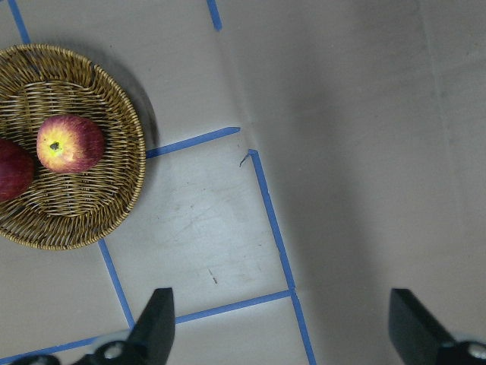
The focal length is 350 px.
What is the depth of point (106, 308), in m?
0.493
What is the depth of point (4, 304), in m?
0.497
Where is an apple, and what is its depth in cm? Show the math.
Position in the image: (70, 140)
Endpoints: (70, 114), (70, 172)
Size in the image = 172 - 114 = 58 px
Actual size ≈ 6.6 cm
Depth = focal length × actual size / size in the image = 350 × 6.6 / 58 = 39.8 cm
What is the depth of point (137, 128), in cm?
41.2
